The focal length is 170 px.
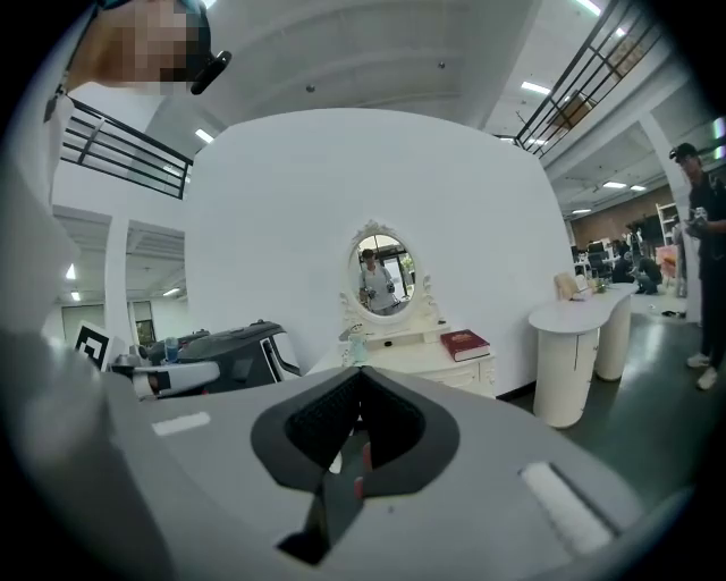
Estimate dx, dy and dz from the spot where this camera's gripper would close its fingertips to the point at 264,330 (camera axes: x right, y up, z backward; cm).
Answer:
(-59.7, -22.0, -84.9)

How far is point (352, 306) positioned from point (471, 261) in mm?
908

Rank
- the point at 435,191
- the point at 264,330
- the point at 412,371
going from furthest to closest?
the point at 435,191 > the point at 264,330 > the point at 412,371

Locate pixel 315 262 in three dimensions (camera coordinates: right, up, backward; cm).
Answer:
(-34.5, 17.4, -122.2)

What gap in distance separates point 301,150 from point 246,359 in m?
1.69

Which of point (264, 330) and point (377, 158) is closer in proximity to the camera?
point (264, 330)

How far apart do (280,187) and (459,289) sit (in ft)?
5.34

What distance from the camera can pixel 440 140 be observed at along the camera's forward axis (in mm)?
1145

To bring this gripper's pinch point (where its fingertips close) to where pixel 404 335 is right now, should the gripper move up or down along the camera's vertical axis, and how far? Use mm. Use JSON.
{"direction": "down", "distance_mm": 266}

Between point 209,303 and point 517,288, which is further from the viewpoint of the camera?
point 209,303

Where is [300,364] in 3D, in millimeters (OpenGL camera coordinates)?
(-484, -602, -1207)

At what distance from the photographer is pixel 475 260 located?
108.0cm

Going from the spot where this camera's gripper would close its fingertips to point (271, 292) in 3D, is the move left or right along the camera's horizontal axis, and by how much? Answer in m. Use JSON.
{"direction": "left", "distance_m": 0.706}

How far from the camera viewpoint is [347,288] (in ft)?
4.01

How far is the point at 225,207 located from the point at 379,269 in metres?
1.59

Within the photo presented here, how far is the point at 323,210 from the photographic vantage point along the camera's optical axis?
122.7 cm

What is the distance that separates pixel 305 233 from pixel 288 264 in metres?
0.27

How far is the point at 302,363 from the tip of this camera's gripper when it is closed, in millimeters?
1310

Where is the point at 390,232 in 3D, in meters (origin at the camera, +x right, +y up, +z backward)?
(0.194, 0.382, -1.164)

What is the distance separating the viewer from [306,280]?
122.5 centimetres

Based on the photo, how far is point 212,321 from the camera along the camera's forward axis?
4.260 ft

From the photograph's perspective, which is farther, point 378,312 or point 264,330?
point 378,312

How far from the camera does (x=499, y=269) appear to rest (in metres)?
1.05

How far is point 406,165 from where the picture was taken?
3.836 ft

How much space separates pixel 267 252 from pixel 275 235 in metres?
0.15

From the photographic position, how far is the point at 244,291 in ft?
4.17

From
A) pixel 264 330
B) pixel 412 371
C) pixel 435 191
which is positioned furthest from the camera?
pixel 435 191
